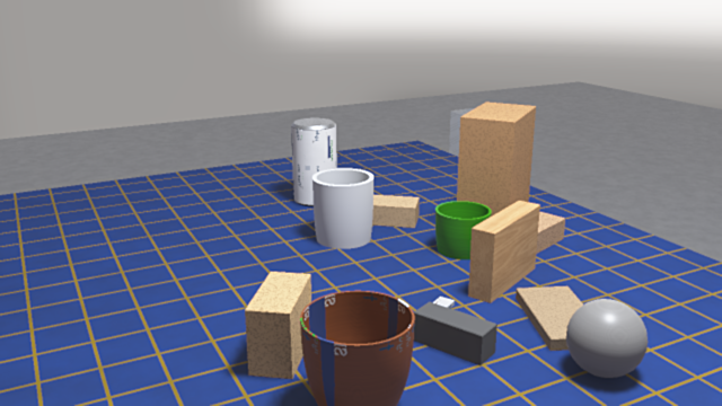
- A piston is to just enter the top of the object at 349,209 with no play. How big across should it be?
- 0.07m
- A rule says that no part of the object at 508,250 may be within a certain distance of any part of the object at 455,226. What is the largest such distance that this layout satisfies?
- 0.04m
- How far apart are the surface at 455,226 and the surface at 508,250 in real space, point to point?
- 0.10m
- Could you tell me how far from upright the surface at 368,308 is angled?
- 1°
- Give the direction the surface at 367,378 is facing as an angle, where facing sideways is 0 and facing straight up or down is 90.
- 4°
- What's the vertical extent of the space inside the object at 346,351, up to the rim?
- 0.08m
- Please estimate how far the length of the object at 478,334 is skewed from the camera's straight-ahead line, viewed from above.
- 52°
